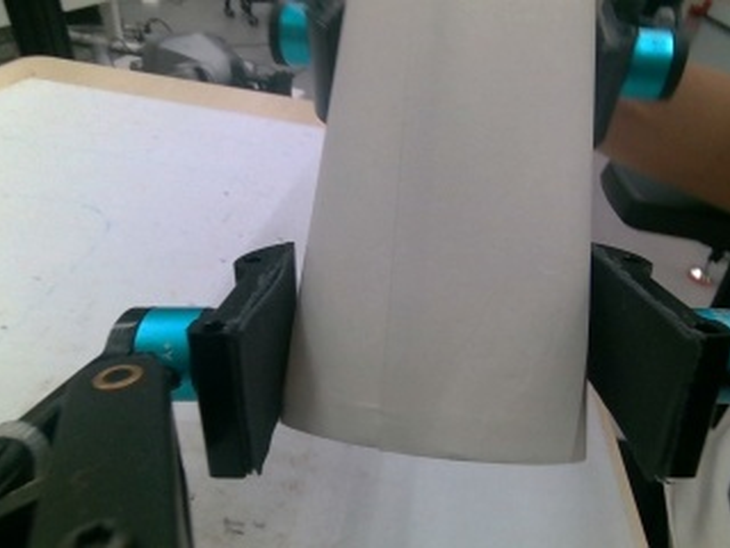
The estimated depth of the tapered wall at [445, 229] from the camera is 9.0 cm.
The vector from the spot at [676, 359] to the tapered wall at [445, 229] has a length of 4.3 cm.
The distance from the camera to the spot at [726, 224] is 31.8 cm.
In camera coordinates, the spot at [676, 359] has a depth of 7.3 cm.
The vector from the spot at [238, 512] to the spot at [555, 94] has a length of 18.5 cm.
The vector from the spot at [53, 160] to the spot at [377, 295] has a length of 38.9 cm.
The real-world distance between the spot at [726, 224] and the spot at [507, 416] is approximately 32.5 cm.
Of the spot at [507, 416] and the spot at [53, 160], the camera is farther from the spot at [53, 160].
